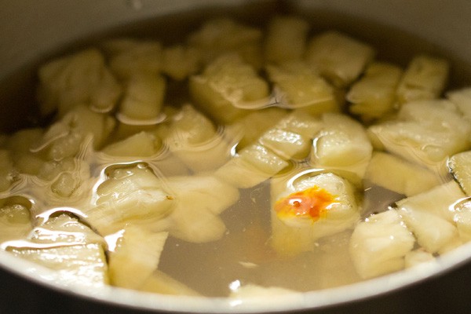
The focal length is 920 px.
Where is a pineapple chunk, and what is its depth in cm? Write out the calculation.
Location: (129, 199)
Endpoints: (86, 215), (165, 186)
Apparent size = sqrt((165 - 86)**2 + (215 - 186)**2) = 84 px
Actual size ~ 2.8 cm
Distance = focal length * actual size / apparent size = 920 * 2.8 / 84 = 30.7 cm
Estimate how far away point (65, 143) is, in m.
0.333
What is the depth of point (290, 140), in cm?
33.0
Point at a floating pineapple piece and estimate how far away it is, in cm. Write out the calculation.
Location: (70, 262)
Endpoints: (6, 249), (107, 271)
Apparent size = sqrt((107 - 6)**2 + (271 - 249)**2) = 103 px
Actual size ~ 3.1 cm
Distance = focal length * actual size / apparent size = 920 * 3.1 / 103 = 27.7 cm
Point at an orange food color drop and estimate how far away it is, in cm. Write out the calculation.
Location: (305, 203)
Endpoints: (275, 209), (334, 198)
Apparent size = sqrt((334 - 275)**2 + (209 - 198)**2) = 60 px
Actual size ~ 2.0 cm
Distance = focal length * actual size / apparent size = 920 * 2.0 / 60 = 30.7 cm
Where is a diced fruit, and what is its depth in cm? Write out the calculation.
Location: (310, 210)
Endpoints: (272, 230), (353, 188)
Apparent size = sqrt((353 - 272)**2 + (230 - 188)**2) = 91 px
Actual size ~ 3.0 cm
Distance = focal length * actual size / apparent size = 920 * 3.0 / 91 = 30.3 cm
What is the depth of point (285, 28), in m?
0.388
